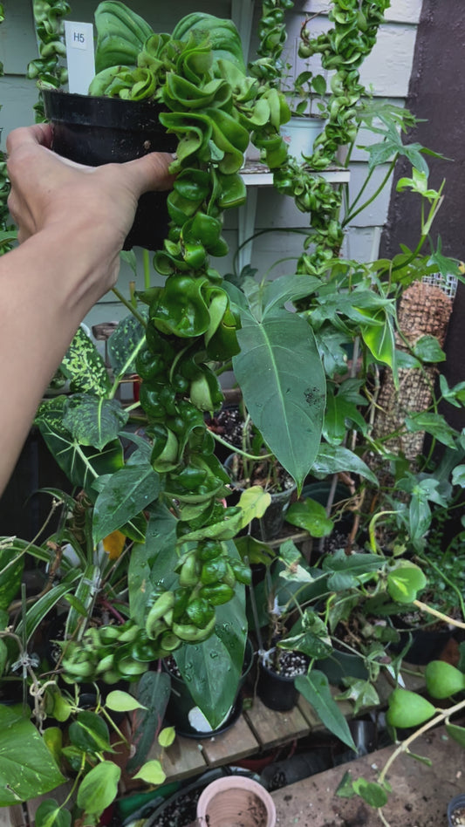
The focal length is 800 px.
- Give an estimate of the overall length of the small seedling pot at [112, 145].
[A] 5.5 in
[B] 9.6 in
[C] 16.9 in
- [A]
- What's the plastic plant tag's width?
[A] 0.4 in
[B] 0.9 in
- [B]
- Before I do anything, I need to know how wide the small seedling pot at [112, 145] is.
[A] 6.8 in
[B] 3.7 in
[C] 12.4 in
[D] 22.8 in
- [B]
